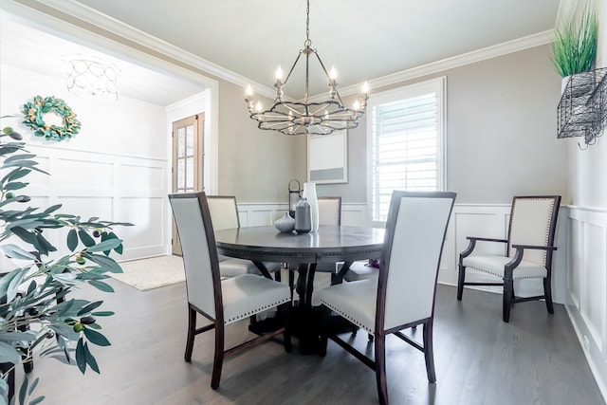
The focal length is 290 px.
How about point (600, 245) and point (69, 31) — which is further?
point (69, 31)

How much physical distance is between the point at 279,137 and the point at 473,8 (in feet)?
9.24

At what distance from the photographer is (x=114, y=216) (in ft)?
14.8

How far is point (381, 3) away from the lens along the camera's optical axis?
94.1 inches

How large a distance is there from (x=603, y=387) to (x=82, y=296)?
3.99m

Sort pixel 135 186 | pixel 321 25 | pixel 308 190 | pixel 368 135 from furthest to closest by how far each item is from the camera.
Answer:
1. pixel 135 186
2. pixel 368 135
3. pixel 321 25
4. pixel 308 190

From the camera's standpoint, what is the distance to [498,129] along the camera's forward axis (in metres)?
3.08

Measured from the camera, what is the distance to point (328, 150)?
4.36 meters

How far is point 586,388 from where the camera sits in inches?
59.3

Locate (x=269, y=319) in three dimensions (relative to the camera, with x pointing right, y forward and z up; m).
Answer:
(-0.26, 2.25, -0.90)

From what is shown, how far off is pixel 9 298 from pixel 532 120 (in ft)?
12.5

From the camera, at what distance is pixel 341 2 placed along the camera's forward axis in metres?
2.38

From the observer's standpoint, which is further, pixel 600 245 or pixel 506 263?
pixel 506 263

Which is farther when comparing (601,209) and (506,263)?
(506,263)

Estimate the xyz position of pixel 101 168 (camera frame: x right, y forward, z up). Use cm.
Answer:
(-306, 441, 52)

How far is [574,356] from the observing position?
71.0 inches

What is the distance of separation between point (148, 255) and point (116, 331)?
3.00m

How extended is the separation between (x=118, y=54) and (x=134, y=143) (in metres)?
2.31

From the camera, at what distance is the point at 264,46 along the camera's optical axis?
10.1ft

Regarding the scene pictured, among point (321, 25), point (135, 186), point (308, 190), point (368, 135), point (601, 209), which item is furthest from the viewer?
point (135, 186)

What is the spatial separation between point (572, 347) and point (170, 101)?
564 cm

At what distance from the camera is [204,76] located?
348 cm

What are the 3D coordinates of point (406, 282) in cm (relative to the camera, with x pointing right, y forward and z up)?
(50, 142, -39)
